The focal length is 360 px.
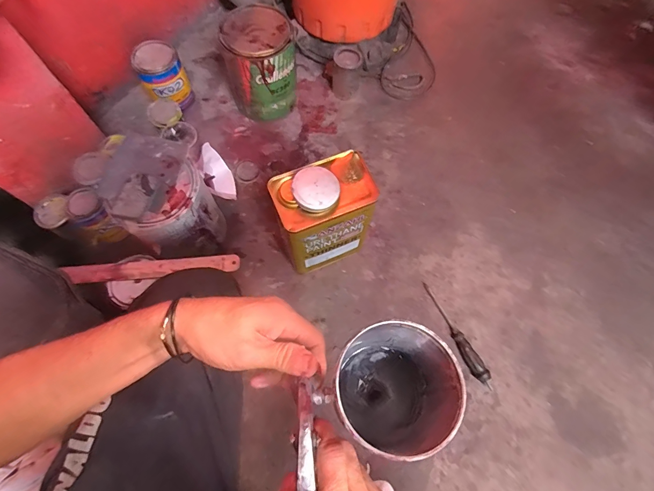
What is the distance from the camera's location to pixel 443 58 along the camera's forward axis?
1.05 metres

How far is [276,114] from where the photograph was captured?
0.91m

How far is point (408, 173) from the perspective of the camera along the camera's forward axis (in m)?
0.89

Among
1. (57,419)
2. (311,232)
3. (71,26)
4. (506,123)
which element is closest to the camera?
(57,419)

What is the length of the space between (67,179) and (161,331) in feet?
2.12

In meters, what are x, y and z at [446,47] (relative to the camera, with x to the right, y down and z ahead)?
(0.360, -0.596, 1.071)

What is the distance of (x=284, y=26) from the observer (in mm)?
784

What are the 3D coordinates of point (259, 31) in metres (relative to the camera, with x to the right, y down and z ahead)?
(-0.149, -0.472, 0.784)

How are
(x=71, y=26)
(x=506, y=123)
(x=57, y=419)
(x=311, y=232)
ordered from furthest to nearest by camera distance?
(x=506, y=123), (x=71, y=26), (x=311, y=232), (x=57, y=419)

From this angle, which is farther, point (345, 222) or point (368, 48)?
point (368, 48)

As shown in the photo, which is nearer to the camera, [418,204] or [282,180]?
[282,180]

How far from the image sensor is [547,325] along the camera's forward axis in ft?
2.54

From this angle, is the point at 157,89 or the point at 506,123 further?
the point at 506,123

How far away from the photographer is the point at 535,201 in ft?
2.80

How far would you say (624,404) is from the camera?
2.277 feet

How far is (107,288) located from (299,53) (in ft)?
2.65

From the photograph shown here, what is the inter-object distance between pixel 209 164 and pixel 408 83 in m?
0.59

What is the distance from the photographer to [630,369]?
2.370ft

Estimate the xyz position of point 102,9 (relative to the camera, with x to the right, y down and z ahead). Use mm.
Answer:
(-499, -525, 791)

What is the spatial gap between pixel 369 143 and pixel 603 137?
1.945 ft

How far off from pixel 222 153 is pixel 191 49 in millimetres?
375

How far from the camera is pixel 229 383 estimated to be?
459 mm

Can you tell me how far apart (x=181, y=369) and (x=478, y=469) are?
580mm
